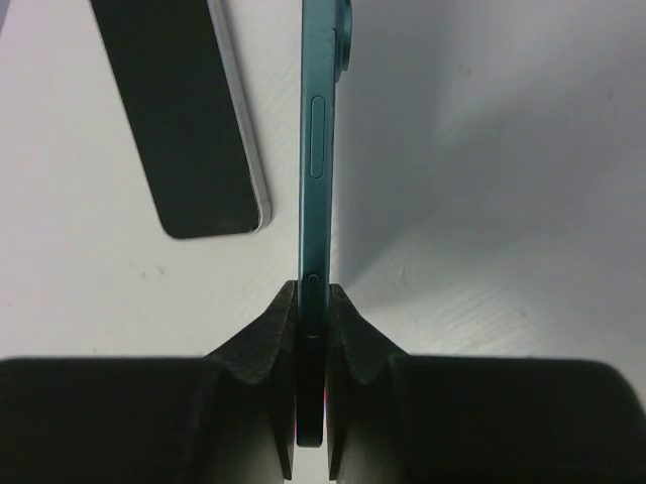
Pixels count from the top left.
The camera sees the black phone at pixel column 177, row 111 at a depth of 19.1 cm.
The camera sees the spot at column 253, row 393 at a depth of 4.5 cm.
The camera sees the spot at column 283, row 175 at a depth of 18.4 cm.
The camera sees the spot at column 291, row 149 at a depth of 17.8 cm.
